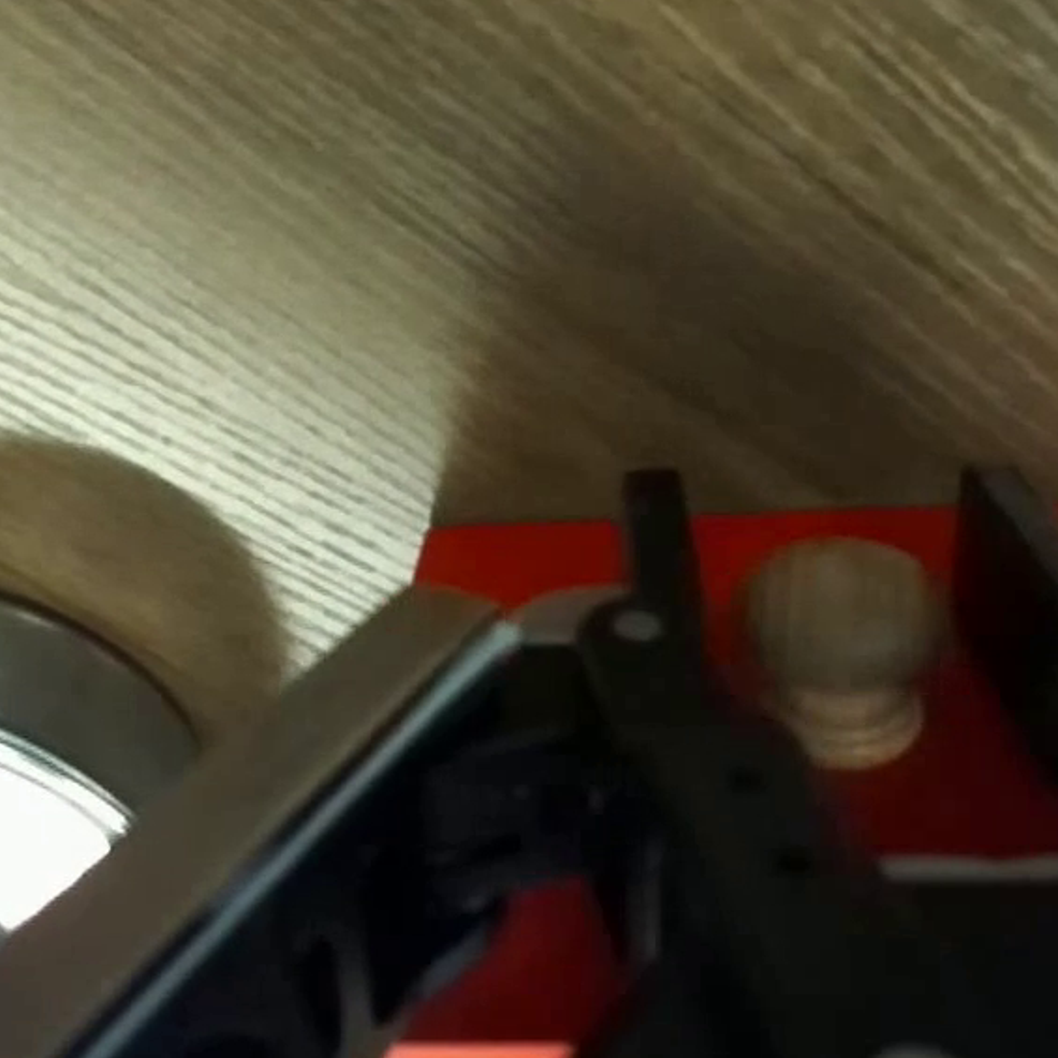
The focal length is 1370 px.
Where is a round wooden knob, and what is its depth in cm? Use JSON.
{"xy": [839, 600], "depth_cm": 16.7}
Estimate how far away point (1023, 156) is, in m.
0.171
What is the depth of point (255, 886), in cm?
9.3
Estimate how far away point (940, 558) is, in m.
0.190
